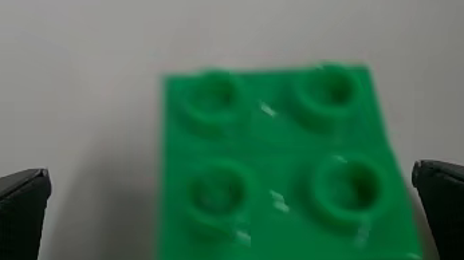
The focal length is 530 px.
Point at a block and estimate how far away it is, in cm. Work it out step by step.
Pixel: (286, 215)
Opposite edges: (160, 199), (404, 183)
Size in the image = √((404 − 160)² + (199 − 183)²) = 245 px
True size ≈ 3.3 cm
Distance from the camera = focal length × true size ÷ size in the image = 530 × 3.3 ÷ 245 = 7.1 cm
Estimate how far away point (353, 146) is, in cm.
7.6
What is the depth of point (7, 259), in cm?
7.8
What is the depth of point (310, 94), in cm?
8.2
